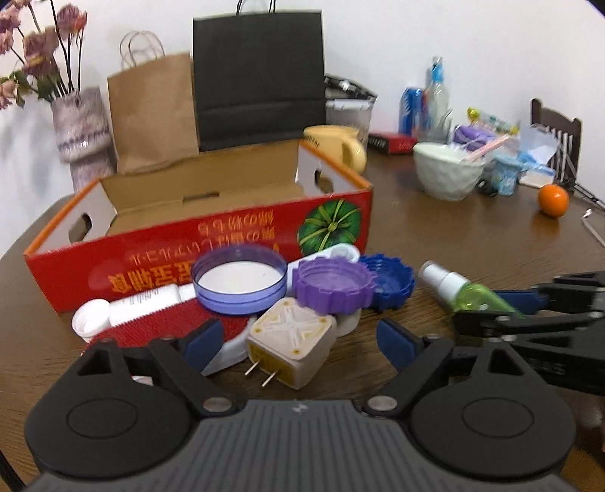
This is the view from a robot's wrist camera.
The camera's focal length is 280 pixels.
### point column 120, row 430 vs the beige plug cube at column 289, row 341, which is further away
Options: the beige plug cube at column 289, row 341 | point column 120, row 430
the beige plug cube at column 289, row 341

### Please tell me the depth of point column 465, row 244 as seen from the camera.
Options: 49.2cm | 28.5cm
28.5cm

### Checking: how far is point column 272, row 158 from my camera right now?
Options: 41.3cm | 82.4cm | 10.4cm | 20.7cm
41.3cm

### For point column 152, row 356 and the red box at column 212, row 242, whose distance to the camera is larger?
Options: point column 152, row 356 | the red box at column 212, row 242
the red box at column 212, row 242

